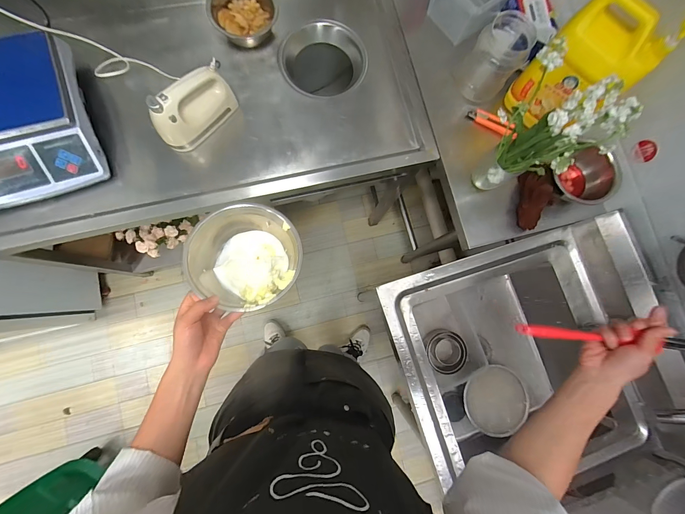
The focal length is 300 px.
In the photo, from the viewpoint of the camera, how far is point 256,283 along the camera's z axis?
1.728ft

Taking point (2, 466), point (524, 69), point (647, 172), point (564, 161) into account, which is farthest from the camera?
point (2, 466)

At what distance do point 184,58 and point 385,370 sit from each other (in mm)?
1348

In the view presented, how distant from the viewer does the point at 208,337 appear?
1.529ft

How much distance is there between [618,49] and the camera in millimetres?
588

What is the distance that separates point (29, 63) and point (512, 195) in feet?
3.738

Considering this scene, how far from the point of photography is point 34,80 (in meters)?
0.619

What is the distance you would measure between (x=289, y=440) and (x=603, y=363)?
0.476 m

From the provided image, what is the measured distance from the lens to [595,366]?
45.4cm

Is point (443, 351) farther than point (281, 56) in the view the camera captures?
Yes

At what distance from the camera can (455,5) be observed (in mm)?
752

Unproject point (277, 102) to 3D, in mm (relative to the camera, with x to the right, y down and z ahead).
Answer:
(-172, -411, 787)

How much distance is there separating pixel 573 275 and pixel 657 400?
12.74 inches

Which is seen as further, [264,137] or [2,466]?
[2,466]

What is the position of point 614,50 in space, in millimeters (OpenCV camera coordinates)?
(547, -415, 595)

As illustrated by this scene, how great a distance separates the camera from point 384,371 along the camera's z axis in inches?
53.67

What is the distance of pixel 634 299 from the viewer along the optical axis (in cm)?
68.6

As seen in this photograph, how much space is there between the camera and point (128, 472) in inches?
13.96

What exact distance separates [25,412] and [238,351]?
902 mm

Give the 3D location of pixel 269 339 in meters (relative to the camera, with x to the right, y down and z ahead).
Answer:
(-0.329, 0.372, 1.329)

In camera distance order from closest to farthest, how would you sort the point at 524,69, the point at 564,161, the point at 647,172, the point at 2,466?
the point at 564,161 < the point at 524,69 < the point at 647,172 < the point at 2,466

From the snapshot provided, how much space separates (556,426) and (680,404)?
0.478 meters

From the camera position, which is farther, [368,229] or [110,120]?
[368,229]
